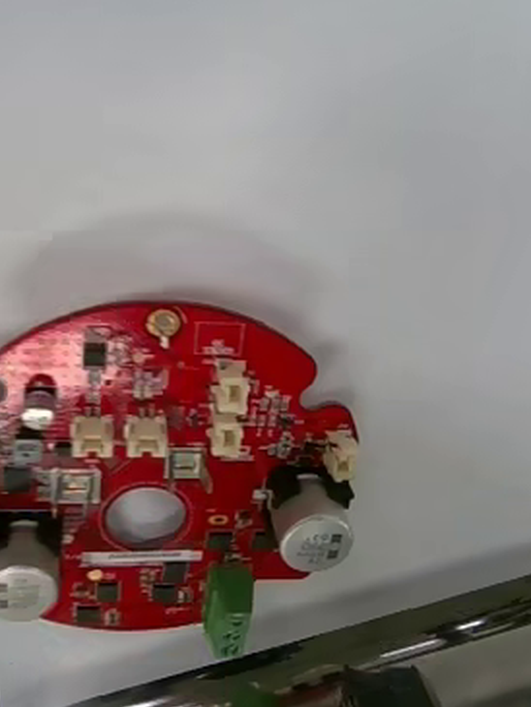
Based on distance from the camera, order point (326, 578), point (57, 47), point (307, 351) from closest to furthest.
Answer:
point (57, 47) < point (307, 351) < point (326, 578)

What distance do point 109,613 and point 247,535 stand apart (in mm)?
39

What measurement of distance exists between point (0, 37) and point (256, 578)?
0.435ft

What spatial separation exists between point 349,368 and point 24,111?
92 mm

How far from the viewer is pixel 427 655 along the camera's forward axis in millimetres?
202

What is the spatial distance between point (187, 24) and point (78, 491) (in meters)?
0.100

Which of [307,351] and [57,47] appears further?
[307,351]

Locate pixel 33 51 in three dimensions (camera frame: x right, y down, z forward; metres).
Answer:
(-0.045, -0.059, 0.143)

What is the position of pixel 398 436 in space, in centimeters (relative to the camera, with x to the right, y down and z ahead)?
(3.2, 2.0, 19.2)

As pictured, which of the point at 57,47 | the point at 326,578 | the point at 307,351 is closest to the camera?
the point at 57,47

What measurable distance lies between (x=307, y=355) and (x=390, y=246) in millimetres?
33

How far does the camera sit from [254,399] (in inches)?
6.43

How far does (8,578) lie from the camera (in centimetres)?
15.4

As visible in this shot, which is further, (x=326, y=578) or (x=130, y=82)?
(x=326, y=578)

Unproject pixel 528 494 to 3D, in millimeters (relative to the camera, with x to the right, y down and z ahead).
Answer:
(68, 37, 207)

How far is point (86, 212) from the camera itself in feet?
0.509

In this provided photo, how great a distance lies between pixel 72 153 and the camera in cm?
15.1

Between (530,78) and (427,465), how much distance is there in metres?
0.093

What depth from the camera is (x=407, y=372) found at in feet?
0.611

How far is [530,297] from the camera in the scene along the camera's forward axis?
0.614 feet

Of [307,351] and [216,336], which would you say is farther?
[307,351]

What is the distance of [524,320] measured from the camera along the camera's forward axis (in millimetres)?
189

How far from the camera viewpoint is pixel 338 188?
0.549 feet
